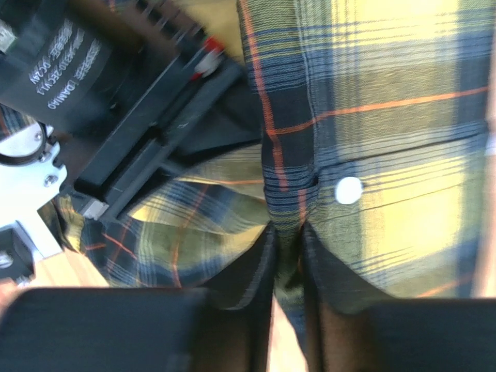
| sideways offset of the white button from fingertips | right by 3 centimeters |
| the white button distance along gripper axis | 3 centimeters |
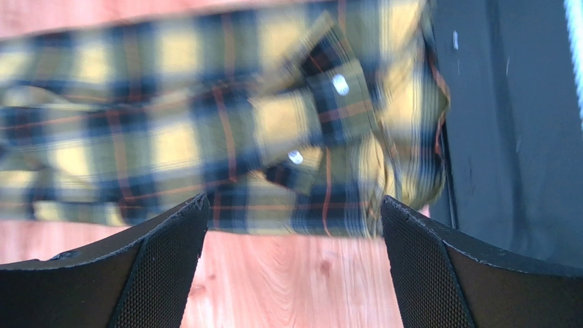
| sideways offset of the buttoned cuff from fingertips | right by 5 centimeters |
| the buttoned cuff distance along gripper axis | 19 centimeters |
